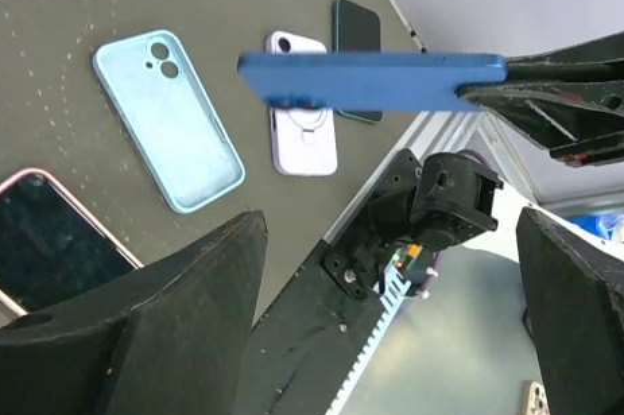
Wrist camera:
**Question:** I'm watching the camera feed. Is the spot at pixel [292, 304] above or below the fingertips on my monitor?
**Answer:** below

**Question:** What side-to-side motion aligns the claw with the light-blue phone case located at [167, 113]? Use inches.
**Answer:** left 7.5 in

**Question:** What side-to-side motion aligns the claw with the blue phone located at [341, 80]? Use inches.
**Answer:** left 1.0 in

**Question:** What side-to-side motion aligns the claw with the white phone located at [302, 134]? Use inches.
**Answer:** left 3.5 in

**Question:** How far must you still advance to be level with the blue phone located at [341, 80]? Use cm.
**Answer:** 13.7 cm

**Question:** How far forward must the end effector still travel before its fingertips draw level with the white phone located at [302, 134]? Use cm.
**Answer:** 28.4 cm

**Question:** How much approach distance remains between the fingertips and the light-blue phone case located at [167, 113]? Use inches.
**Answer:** 9.2 in

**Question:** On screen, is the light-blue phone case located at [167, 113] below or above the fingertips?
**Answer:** above

